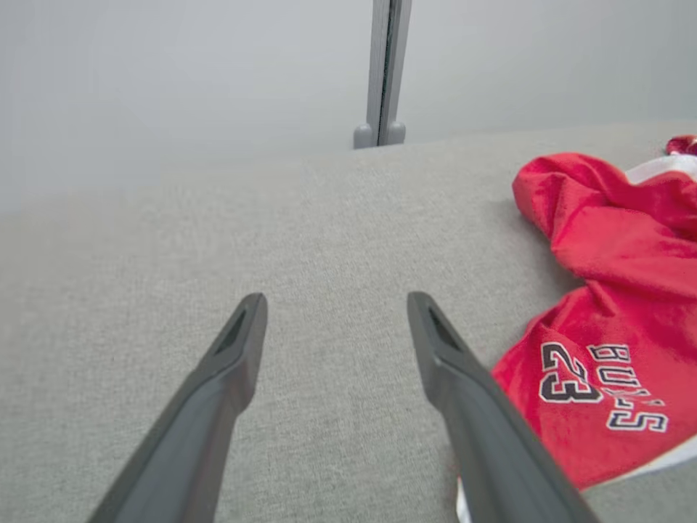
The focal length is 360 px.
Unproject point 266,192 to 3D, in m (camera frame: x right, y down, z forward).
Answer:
(-0.085, -0.072, 0.375)

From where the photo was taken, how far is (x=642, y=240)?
24.4 centimetres

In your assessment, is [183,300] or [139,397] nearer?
[139,397]

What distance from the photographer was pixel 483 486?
0.058 m

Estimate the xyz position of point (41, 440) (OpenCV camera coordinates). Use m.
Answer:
(-0.184, 0.107, 0.199)

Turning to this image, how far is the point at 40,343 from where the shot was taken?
0.246 m

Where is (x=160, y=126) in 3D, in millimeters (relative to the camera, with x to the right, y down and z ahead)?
(-355, -253, 671)

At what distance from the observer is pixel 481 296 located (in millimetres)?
268

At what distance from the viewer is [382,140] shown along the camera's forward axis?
0.809 m

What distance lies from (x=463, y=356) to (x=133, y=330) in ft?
0.819

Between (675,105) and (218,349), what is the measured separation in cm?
131.0

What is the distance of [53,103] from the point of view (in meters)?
0.597

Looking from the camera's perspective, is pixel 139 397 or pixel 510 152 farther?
pixel 510 152

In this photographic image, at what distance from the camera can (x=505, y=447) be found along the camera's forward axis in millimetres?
59

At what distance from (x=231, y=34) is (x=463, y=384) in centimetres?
69.8

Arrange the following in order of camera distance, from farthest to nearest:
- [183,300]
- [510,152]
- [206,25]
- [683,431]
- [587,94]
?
[587,94]
[206,25]
[510,152]
[183,300]
[683,431]

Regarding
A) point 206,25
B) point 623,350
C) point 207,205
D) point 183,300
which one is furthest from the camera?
point 206,25

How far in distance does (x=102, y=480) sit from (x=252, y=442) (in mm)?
84

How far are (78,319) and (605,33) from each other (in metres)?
1.037

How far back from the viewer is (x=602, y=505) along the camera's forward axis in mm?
179

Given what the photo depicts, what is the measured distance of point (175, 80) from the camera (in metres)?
0.623

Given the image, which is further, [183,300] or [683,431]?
[183,300]

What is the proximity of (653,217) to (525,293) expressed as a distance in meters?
0.110
